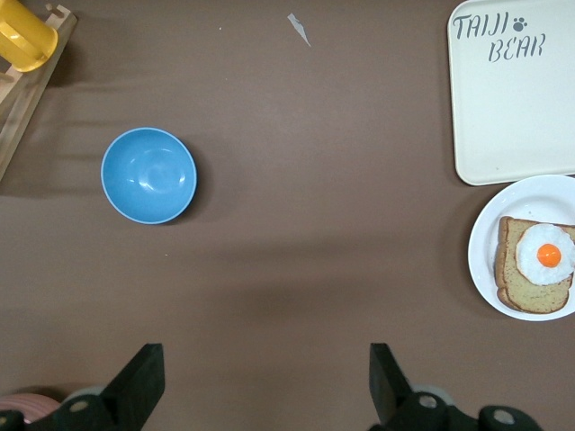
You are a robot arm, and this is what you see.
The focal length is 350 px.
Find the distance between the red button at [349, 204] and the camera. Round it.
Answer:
not in view
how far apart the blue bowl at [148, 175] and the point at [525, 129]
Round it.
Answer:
57 cm
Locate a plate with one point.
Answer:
[489, 252]
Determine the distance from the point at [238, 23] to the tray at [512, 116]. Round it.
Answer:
43 cm
